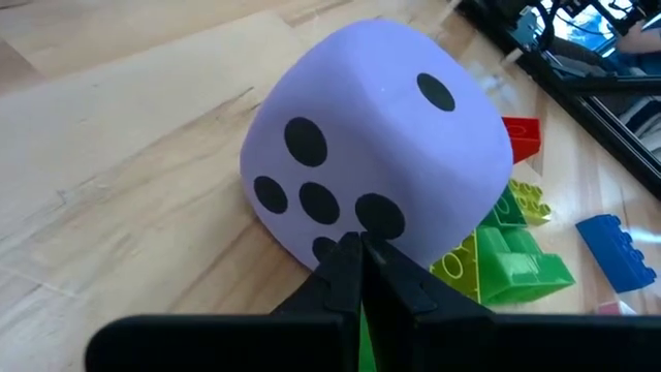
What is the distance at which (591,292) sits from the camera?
0.26 m

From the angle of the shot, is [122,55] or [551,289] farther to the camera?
[551,289]

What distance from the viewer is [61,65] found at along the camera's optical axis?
139 mm

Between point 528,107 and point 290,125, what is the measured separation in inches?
15.29

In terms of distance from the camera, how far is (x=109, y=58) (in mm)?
152

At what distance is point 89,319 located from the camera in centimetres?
10.3

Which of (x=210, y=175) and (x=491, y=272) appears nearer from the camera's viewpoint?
(x=210, y=175)

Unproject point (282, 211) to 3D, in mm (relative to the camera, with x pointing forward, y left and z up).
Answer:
(130, 19, -9)

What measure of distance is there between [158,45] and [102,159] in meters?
0.07

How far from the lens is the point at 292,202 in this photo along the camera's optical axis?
12.4cm

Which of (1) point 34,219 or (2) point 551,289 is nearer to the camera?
(1) point 34,219

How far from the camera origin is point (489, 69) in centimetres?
39.5

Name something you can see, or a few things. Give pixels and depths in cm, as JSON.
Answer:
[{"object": "purple die", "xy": [382, 134], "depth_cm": 9.2}]

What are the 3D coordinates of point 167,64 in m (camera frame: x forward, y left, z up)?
(0.166, 0.082, 0.062)

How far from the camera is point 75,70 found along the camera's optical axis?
14.0cm

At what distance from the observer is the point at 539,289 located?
18.4 cm

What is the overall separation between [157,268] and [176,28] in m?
0.13

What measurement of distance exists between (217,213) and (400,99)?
0.290ft
